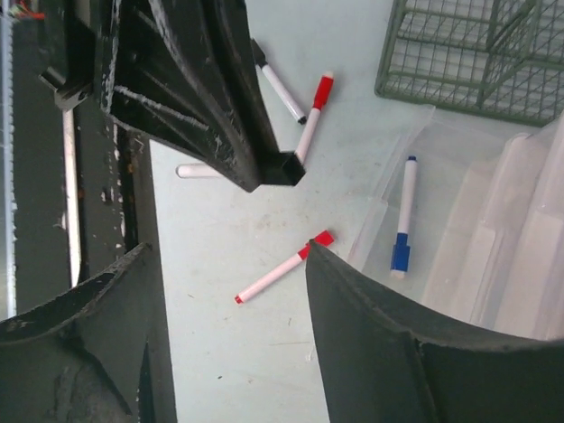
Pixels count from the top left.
Someone meant to say 'the right one' of the blue-capped marker seen at (400, 256) and the red-capped marker seen at (286, 265), as the camera sees them, but said 'the left one' by mistake. Which did they intend, the blue-capped marker seen at (400, 256) or the red-capped marker seen at (286, 265)?
A: the blue-capped marker
B: the red-capped marker
Answer: A
Swiping the red-capped marker seen at (286, 265) away from the gripper: right or left, from the camera's view?
A: left
B: right
Answer: B
